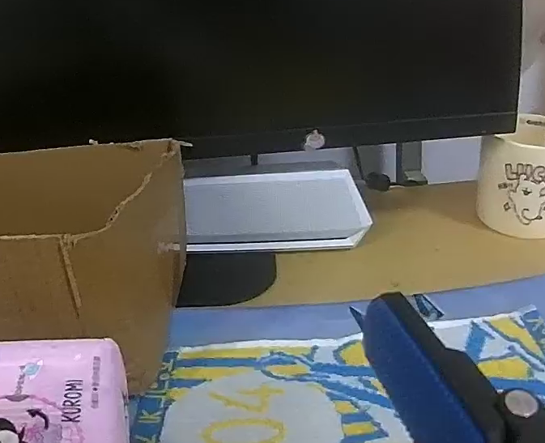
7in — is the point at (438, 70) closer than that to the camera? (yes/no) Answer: no
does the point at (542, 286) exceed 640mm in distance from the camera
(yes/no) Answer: no
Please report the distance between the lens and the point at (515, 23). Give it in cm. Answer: Looks like 31.9cm.
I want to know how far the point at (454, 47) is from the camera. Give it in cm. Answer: Somewhere near 32.7cm.
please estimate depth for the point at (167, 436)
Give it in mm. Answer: I'd estimate 240mm.
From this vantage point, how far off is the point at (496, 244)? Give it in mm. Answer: Depth: 393mm.
